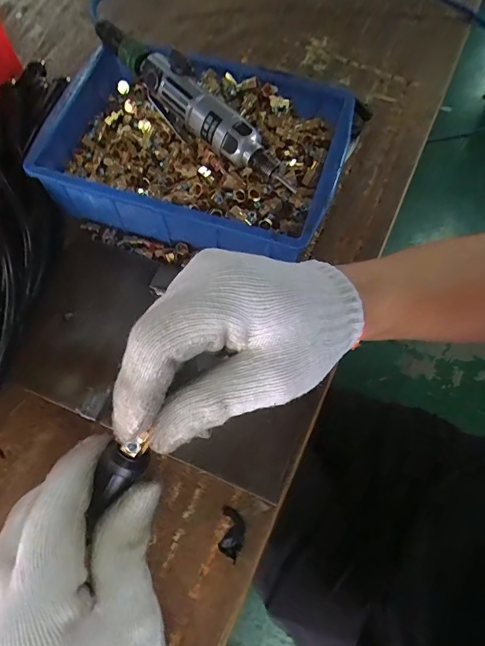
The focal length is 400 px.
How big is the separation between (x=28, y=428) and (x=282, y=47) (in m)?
0.60

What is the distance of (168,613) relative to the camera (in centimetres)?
31.8

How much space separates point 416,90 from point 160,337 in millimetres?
593

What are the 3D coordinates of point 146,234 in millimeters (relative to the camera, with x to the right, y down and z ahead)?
(-107, -97, 439)

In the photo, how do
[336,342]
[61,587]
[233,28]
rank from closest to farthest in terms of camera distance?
1. [61,587]
2. [336,342]
3. [233,28]

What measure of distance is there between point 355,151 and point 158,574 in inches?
20.45

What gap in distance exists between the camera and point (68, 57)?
572mm

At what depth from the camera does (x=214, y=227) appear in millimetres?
369

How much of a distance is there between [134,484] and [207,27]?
0.67 meters

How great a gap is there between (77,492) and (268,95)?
42.3cm

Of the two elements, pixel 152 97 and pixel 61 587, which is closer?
pixel 61 587

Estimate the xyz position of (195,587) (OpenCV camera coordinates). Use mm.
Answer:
(-40, 223, 326)

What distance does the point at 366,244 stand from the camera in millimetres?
465

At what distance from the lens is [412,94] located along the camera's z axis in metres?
0.57

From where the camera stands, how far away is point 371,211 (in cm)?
47.5

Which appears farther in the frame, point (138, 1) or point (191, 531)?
point (138, 1)

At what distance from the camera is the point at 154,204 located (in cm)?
36.8

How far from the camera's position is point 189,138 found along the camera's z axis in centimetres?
43.6

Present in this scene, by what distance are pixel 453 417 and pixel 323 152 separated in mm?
1074

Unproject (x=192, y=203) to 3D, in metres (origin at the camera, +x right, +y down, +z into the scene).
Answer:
(-0.049, -0.115, 0.384)

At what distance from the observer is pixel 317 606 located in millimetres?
398

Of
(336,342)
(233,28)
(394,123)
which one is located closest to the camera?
(336,342)

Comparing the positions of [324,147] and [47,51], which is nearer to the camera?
[324,147]
